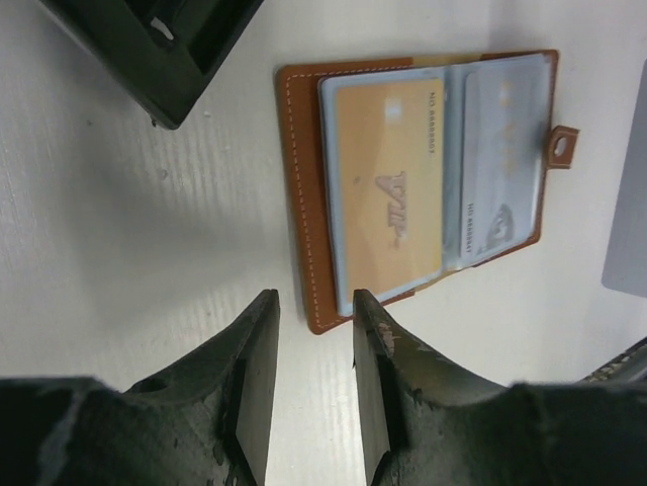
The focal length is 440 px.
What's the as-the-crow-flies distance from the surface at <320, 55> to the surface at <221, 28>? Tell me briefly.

From the surface at <320, 55> to the surface at <221, 28> it is 6.0 centimetres.

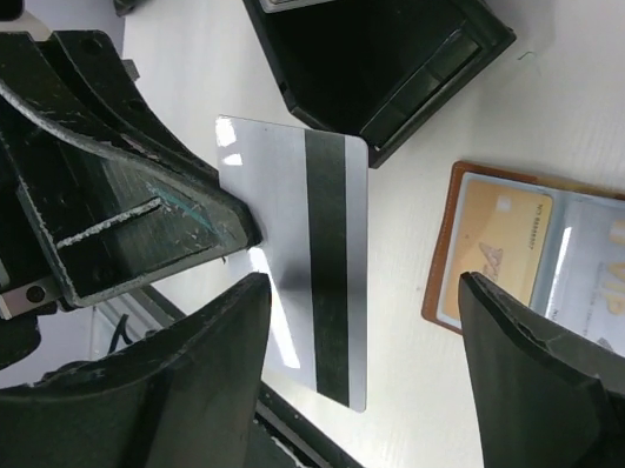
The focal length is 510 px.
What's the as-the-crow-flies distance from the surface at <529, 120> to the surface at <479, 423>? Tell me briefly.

From the surface at <529, 120> to the surface at <479, 423> it is 20.2 centimetres.

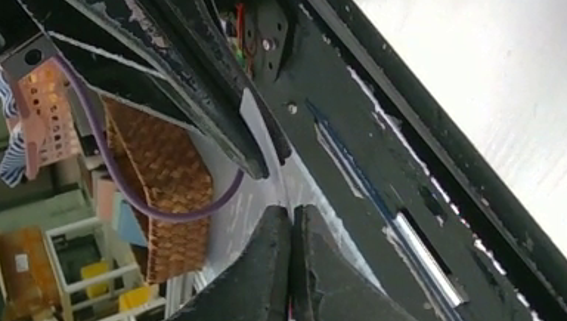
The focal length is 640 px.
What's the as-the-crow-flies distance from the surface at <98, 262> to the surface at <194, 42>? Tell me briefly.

From the surface at <98, 262> to the surface at <194, 42> it is 542.2 centimetres.

